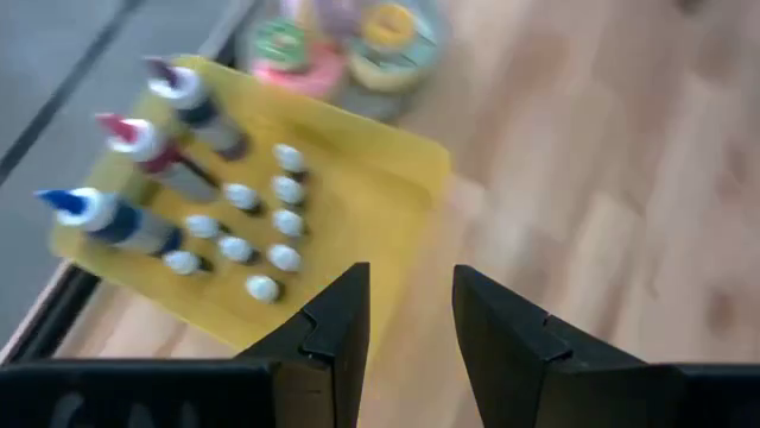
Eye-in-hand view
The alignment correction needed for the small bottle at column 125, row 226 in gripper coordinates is 19.4 cm to the left and 4.3 cm down.
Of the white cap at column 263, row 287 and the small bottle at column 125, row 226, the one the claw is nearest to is the white cap.
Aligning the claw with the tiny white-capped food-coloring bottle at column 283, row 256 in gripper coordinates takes 8.6 cm to the left and 7.1 cm down.
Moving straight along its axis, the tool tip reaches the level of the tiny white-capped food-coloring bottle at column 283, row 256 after 16.6 cm.
